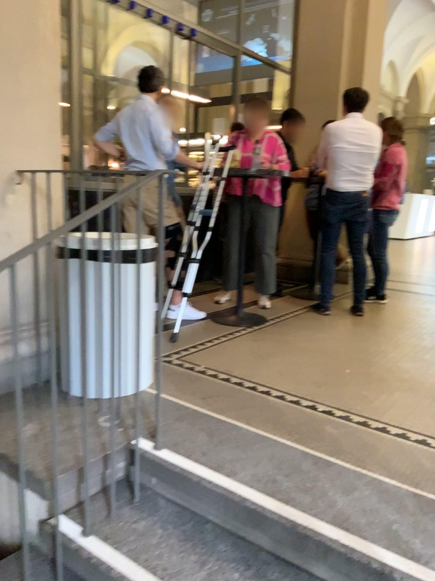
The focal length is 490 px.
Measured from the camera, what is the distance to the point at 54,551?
1.62 meters

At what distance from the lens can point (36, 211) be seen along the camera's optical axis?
2.34 metres

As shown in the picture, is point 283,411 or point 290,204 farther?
point 290,204

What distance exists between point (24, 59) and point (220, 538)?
2.11 meters

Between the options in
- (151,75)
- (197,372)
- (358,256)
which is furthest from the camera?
(358,256)

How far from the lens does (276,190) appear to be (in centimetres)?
375

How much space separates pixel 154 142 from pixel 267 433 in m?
2.22

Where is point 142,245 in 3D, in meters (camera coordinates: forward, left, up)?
(2.19, 0.34, 0.20)

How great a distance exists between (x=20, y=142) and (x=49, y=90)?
1.04 ft

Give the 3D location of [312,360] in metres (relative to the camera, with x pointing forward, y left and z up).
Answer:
(2.82, -0.55, -0.42)

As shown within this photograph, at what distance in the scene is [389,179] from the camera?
4.33 metres

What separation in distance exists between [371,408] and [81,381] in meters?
1.31

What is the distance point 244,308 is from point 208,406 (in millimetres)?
1880

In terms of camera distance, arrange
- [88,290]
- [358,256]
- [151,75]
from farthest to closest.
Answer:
1. [358,256]
2. [151,75]
3. [88,290]

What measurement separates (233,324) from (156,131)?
1459 millimetres

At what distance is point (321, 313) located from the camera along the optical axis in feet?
13.0

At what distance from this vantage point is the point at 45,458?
1.72 meters

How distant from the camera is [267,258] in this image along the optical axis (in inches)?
163

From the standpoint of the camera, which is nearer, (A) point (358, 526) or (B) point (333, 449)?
(A) point (358, 526)

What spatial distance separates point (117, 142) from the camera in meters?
3.53

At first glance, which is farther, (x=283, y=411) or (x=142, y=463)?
(x=283, y=411)

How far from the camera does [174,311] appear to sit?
11.2 ft

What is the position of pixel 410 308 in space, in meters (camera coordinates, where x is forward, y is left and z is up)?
(4.23, -1.67, -0.17)
